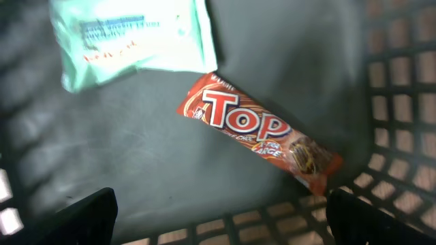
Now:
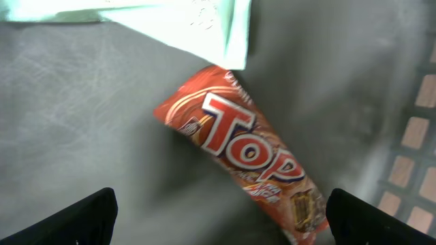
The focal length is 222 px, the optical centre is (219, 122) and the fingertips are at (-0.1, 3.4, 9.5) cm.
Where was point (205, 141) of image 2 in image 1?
[210, 120]
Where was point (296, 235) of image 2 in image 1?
[305, 177]
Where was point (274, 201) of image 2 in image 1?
[279, 154]
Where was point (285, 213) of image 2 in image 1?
[290, 162]
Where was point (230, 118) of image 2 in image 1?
[222, 101]
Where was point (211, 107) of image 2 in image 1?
[207, 98]
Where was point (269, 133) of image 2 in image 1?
[252, 105]
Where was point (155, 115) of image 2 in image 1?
[178, 113]
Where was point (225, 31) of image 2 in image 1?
[200, 51]
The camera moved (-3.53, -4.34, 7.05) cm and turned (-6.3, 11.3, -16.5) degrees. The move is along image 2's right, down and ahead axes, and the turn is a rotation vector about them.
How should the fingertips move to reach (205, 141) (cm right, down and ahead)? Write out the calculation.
In image 1: (210, 120)
Lens distortion: small
With the camera's turn undone = (210, 120) rotated by (6.3, -11.3, 16.5) degrees = (170, 86)
Disparity in y = 86 - 141 = -55 px
Pixels from centre = 86 - 122 = -36 px
Depth = (focal length * move down - pixels from centre * move ahead) / disparity = (222 * (-4.34) - (-36) * 7.05) / (-55) = (-963.48 - (-253.8)) / (-55) = -709.68 / (-55) = 12.9 cm
Right of the camera = (x - centre x) * depth / focal length = (205 - 219) * 12.9 / 222 = -0.8 cm
Down from the camera = (y - centre y) * depth / focal length = (141 - 122) * 12.9 / 222 = 1.1 cm
Offset = (right, down, depth) - fingertips = (-0.8, 1.1, 12.9) - (-0.1, 3.4, 9.5) = (-0.7, -2.3, 3.4) cm
Between the fingers? no
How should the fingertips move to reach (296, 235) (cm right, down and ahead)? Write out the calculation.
In image 1: (305, 177)
Lens distortion: small
With the camera's turn undone = (305, 177) rotated by (6.3, -11.3, 16.5) degrees = (243, 164)
Disparity in y = 164 - 235 = -71 px
Pixels from centre = 164 - 122 = 42 px
Depth = (focal length * move down - pixels from centre * move ahead) / disparity = (222 * (-4.34) - 42 * 7.05) / (-71) = (-963.48 - 296.1) / (-71) = -1259.58 / (-71) = 17.7 cm
Right of the camera = (x - centre x) * depth / focal length = (296 - 219) * 17.7 / 222 = 6.1 cm
Down from the camera = (y - centre y) * depth / focal length = (235 - 122) * 17.7 / 222 = 9.0 cm
Offset = (right, down, depth) - fingertips = (6.1, 9.0, 17.7) - (-0.1, 3.4, 9.5) = (6.2, 5.6, 8.2) cm
Between the fingers? no
